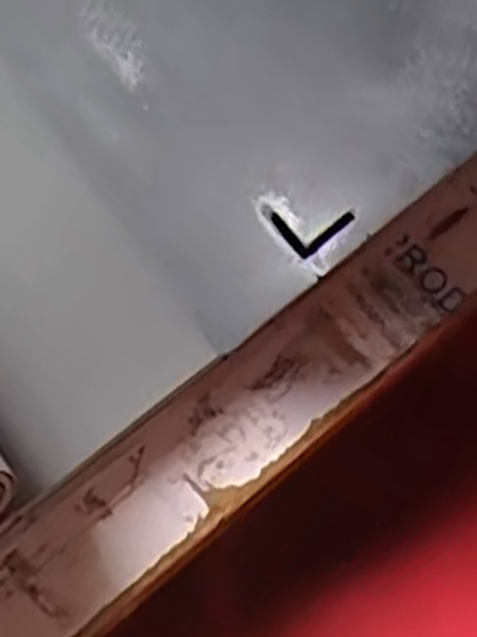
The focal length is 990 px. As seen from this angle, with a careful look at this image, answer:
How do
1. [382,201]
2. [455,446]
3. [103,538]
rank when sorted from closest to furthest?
[382,201] < [103,538] < [455,446]

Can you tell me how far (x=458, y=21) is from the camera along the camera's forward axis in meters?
0.378

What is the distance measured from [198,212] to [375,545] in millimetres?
221

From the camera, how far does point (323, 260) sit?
0.378 metres

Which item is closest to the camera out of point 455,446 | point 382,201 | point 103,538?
point 382,201

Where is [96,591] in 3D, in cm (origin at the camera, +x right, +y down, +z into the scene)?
(-5.6, 10.9, 41.3)

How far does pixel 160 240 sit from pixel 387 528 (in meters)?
0.217

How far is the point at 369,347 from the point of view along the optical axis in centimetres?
43.1

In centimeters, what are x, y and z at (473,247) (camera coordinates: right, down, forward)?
(10.6, -3.2, 43.8)

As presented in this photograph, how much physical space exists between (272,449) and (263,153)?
125mm

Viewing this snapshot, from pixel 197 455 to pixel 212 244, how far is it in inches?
3.63

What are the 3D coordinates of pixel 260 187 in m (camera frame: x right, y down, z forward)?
(0.009, -0.052, 0.389)

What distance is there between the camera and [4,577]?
0.419 m

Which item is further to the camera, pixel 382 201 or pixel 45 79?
pixel 45 79

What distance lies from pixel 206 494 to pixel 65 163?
15.1cm

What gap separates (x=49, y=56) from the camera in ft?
1.399

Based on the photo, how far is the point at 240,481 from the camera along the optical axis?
42.0 centimetres

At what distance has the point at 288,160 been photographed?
388 millimetres

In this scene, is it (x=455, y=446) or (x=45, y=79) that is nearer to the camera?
(x=45, y=79)

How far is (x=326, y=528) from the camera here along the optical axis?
523mm

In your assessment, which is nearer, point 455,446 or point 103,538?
point 103,538

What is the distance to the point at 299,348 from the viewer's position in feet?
1.424

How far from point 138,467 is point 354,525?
5.88 inches
